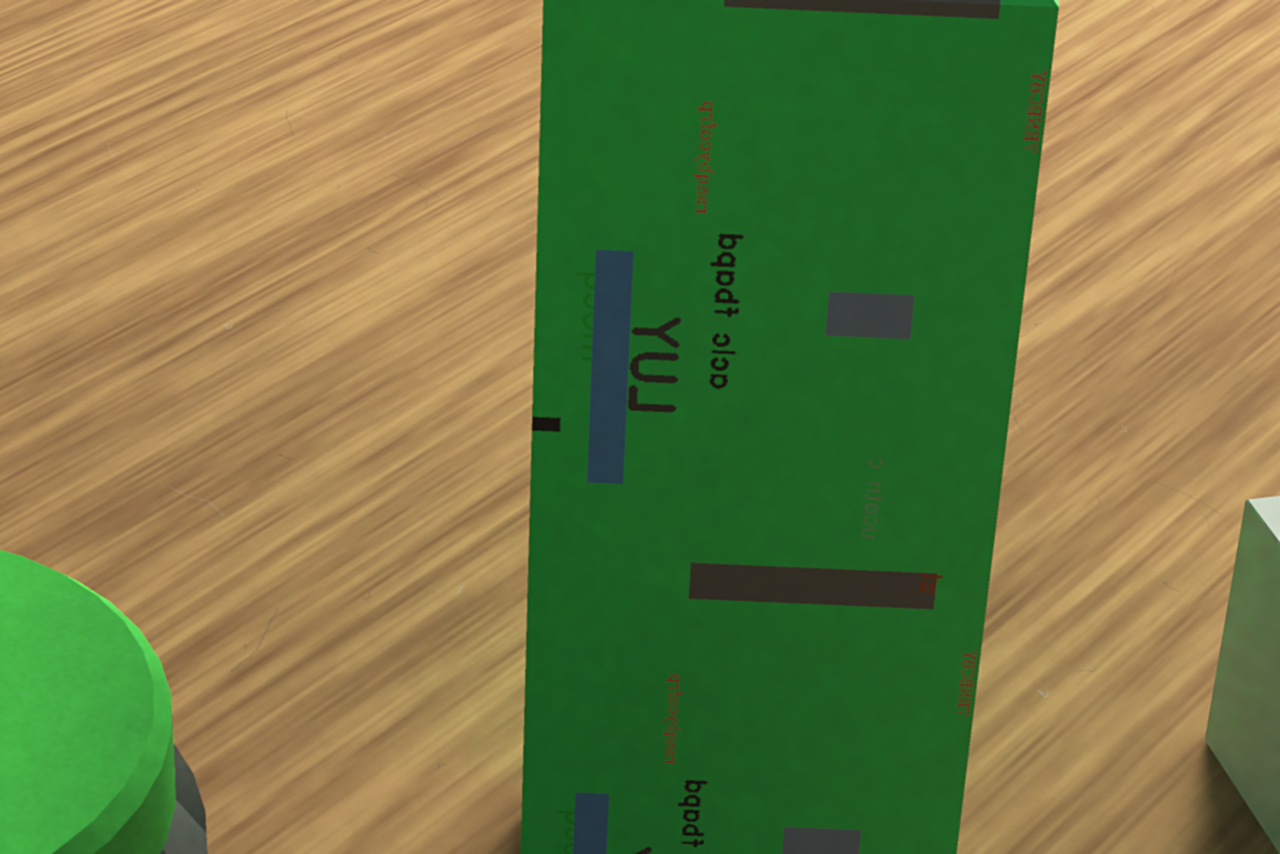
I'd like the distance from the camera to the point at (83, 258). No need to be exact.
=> I'd estimate 0.74 m.
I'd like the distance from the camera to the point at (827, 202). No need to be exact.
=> I'd estimate 0.43 m.
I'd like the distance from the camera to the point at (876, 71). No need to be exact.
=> I'd estimate 0.42 m.
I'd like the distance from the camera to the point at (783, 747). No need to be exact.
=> I'd estimate 0.48 m.
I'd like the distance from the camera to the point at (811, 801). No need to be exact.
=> I'd estimate 0.48 m.
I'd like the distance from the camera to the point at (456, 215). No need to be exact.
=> I'd estimate 0.77 m.
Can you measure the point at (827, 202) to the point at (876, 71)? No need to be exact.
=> 0.02 m or so.
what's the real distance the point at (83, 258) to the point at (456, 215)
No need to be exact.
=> About 0.09 m, straight-line.
